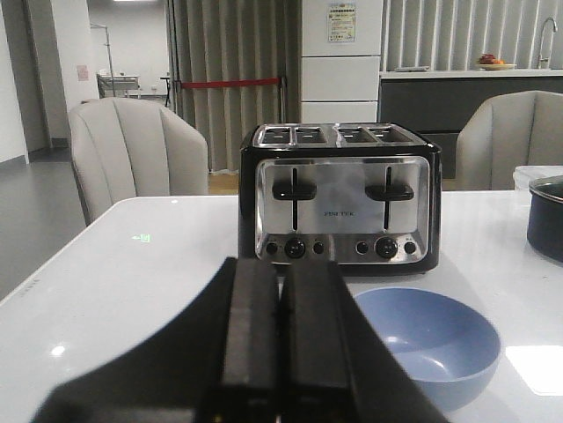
What is the Euclidean distance between the spot at (417, 255) and the spot at (508, 300)? Use centimeters.
around 11.1 centimetres
Between the spot at (510, 140) and the blue bowl, which is further from where the shot was taken?
the spot at (510, 140)
